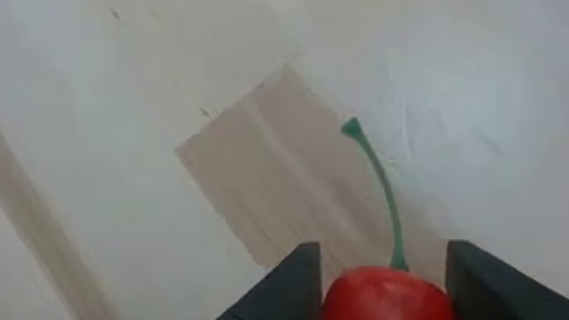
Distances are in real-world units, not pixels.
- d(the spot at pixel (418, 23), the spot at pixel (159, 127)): 7 centimetres
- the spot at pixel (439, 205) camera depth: 13 centimetres
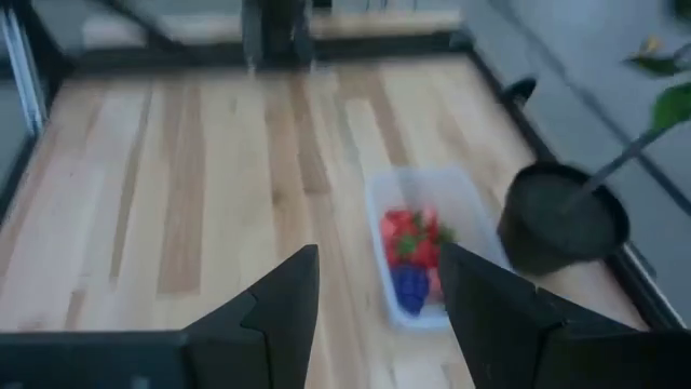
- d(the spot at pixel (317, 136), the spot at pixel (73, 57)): 44 centimetres
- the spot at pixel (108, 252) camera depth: 41 centimetres
